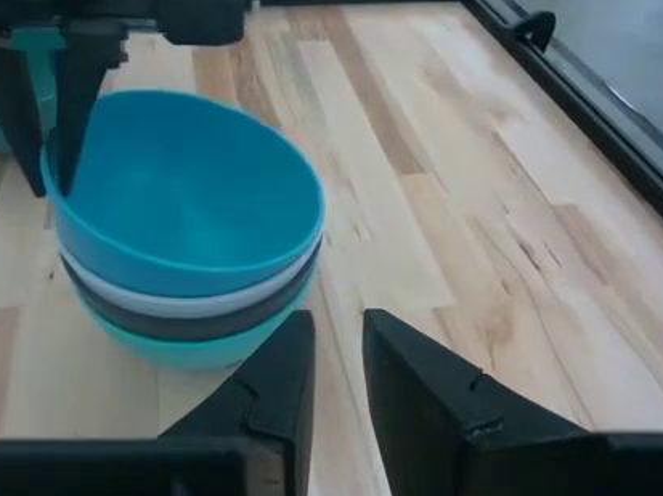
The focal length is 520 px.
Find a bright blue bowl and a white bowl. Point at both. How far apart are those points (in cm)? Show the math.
Bright blue bowl: pixel (191, 212), depth: about 34.1 cm
White bowl: pixel (166, 307), depth: about 24.9 cm
Gap across the image: about 5.0 cm
Depth gap = 34.1 - 24.9 = 9.2 cm
Distance = sqrt(gap across the image^2 + depth gap^2) = sqrt(5.0^2 + 9.2^2) = 10.5 cm
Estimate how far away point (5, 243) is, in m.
0.409
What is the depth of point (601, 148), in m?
0.535
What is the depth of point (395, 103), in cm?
57.5
